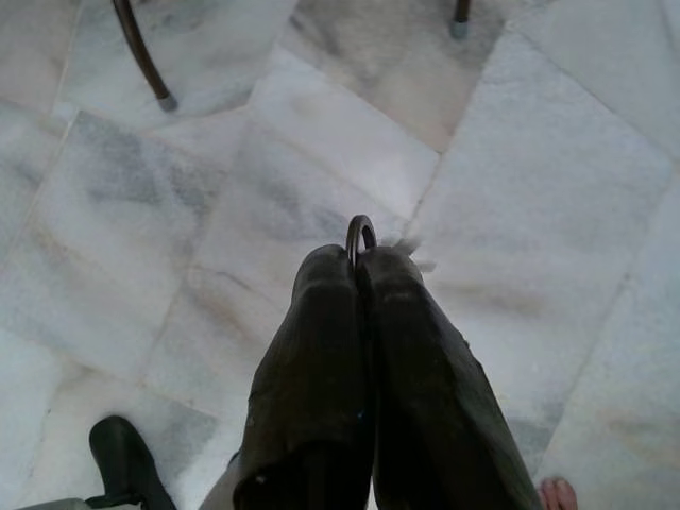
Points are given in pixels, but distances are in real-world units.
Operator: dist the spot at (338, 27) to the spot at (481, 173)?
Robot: 327 mm
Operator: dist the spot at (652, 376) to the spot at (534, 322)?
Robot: 194 mm
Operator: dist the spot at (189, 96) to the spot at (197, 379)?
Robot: 448 mm
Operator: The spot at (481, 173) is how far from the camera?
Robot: 669 mm
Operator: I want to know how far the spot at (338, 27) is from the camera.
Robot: 689 mm
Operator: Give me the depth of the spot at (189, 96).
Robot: 692 mm
